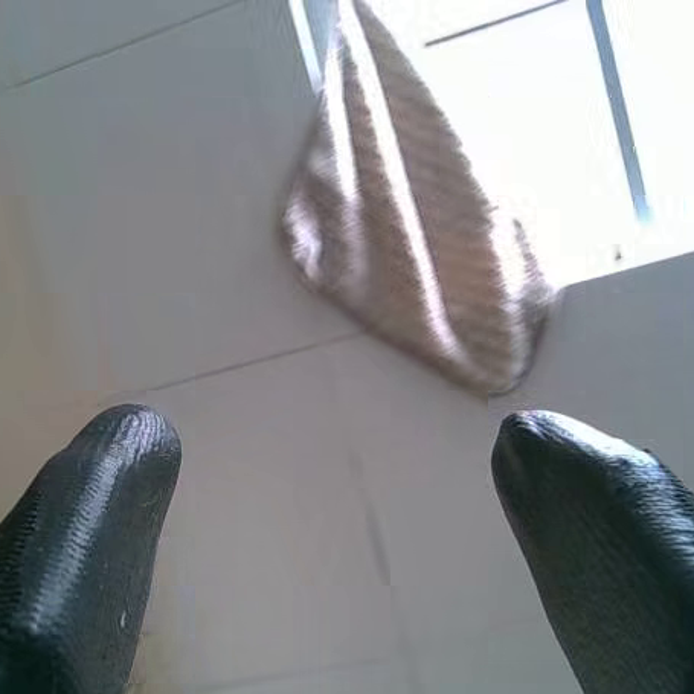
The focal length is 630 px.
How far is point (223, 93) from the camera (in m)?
0.438
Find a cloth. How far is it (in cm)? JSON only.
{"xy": [392, 228], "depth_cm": 43.0}
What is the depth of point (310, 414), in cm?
46.5
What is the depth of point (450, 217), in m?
0.425
